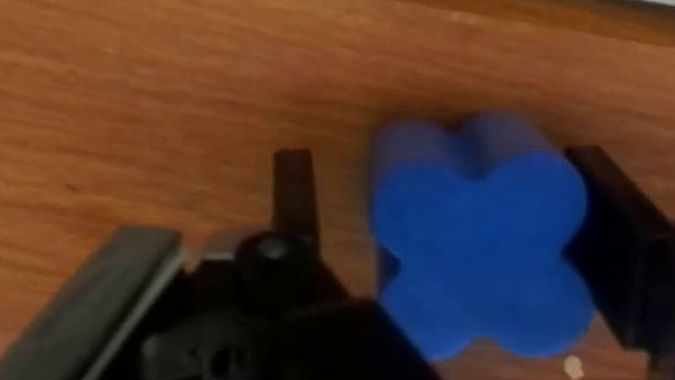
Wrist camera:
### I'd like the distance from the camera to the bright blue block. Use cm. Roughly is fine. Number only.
15

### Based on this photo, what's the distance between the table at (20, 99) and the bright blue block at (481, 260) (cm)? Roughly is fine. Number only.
11

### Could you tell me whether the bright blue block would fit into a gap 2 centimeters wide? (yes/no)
no

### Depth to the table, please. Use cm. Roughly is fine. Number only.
19

